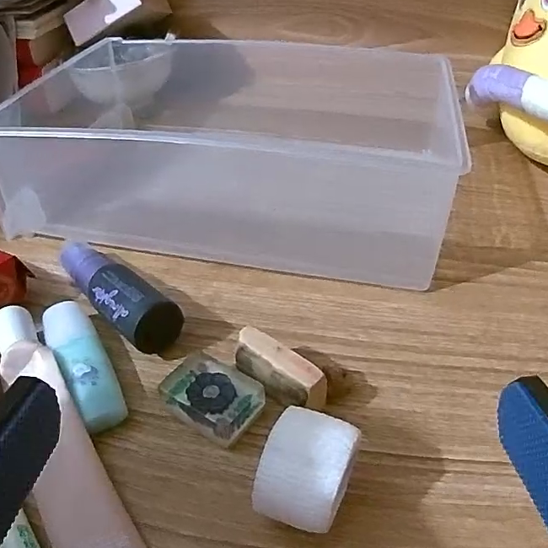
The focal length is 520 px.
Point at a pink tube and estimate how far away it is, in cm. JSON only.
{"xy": [77, 487], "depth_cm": 16.0}
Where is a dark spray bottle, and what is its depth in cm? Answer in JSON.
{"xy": [123, 298], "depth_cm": 22.0}
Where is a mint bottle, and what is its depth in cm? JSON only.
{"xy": [85, 369], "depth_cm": 20.1}
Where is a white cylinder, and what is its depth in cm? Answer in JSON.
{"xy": [308, 470], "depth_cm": 14.6}
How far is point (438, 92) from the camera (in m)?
0.34
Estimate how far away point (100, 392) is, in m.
0.19
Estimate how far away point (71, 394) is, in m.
0.19
